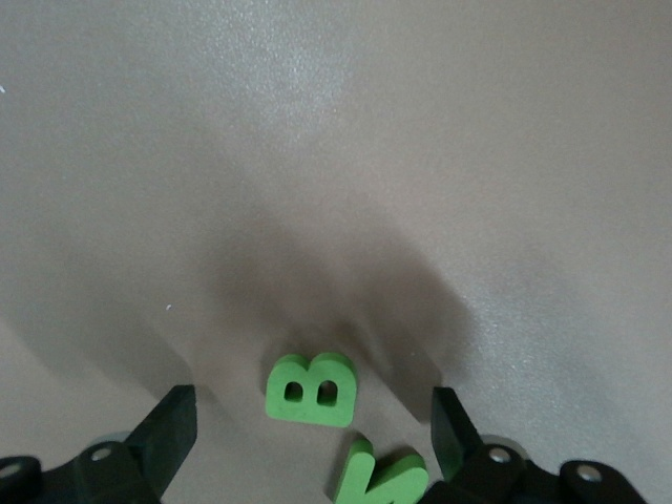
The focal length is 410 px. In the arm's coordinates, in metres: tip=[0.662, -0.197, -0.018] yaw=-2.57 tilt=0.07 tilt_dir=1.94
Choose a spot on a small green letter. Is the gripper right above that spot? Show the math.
Small green letter: pixel (316, 391)
Where the gripper would land: (313, 410)
Gap right in the image ≈ 0.002 m
Gap up in the image ≈ 0.019 m
Image right, in the arm's axes = (cos(yaw), sin(yaw)) = (cos(-2.57), sin(-2.57)) = (-0.841, -0.541)
Image up, in the arm's axes = (-sin(yaw), cos(yaw)) = (0.541, -0.841)
Move = gap right · image right + gap up · image up = 0.002 · (-0.841, -0.541) + 0.019 · (0.541, -0.841) = (0.009, -0.017) m
Target = tip + move = (0.662, -0.197) + (0.009, -0.017) = (0.671, -0.214) m
Length of the move = √(0.009² + (-0.017)²) = 0.019 m
Lined up (within 0.02 m)? 0.019 < 0.02, so yes
